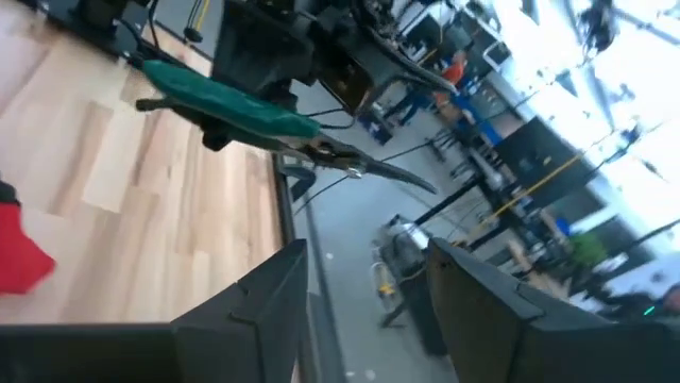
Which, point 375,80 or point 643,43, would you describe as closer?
point 375,80

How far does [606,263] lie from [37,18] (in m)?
3.81

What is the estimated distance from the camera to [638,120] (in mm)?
3466

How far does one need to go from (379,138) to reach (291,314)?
182.23 inches

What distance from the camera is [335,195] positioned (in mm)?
2838

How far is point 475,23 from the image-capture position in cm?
485.8

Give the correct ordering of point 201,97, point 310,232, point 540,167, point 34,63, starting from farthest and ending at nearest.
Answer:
point 540,167
point 310,232
point 34,63
point 201,97

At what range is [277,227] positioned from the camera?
60.7 cm

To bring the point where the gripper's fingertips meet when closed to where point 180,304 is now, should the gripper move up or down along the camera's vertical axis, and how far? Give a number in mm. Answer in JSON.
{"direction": "down", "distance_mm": 109}

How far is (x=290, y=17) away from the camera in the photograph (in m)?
0.21

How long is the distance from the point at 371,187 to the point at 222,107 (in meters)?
3.37

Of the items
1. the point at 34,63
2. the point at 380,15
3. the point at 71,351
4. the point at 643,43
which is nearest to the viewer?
the point at 71,351

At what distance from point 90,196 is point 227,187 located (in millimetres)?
209

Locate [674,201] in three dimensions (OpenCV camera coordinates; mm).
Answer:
(3115, 70, 3146)

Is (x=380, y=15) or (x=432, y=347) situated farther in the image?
(x=432, y=347)

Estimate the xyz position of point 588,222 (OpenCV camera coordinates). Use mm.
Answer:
(2305, 265, 3125)

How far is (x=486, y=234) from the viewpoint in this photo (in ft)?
8.80

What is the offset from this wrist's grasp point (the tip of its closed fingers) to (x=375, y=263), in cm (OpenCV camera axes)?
(28.4, 51.2, 252.8)

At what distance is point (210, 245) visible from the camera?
1.568ft

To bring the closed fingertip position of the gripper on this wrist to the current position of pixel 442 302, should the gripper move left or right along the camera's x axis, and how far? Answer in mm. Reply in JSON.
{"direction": "right", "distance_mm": 18}

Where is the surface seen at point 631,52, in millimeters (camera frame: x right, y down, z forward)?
(2985, -1431, 3448)

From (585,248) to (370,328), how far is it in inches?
88.58

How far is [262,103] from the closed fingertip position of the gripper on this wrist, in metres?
0.11

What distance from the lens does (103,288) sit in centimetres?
34.5

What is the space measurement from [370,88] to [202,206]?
0.35 metres

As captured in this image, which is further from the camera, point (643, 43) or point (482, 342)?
point (643, 43)

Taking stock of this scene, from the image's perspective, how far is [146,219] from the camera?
0.43 meters
